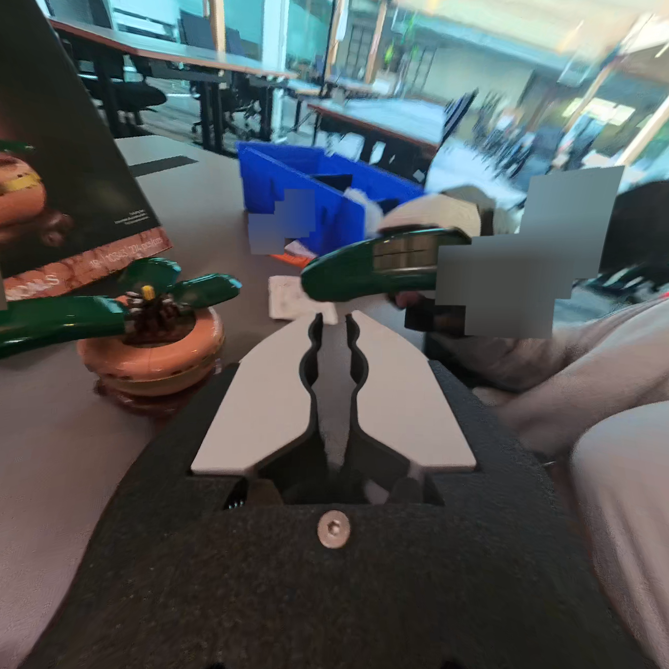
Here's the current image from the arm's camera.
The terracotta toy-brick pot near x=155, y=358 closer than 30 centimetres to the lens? yes
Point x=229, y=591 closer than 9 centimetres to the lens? yes
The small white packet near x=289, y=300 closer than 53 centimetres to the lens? yes
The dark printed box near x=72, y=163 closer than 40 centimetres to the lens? yes
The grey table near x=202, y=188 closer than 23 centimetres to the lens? no
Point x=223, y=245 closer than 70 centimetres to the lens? yes
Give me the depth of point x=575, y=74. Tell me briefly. 426.5 centimetres.
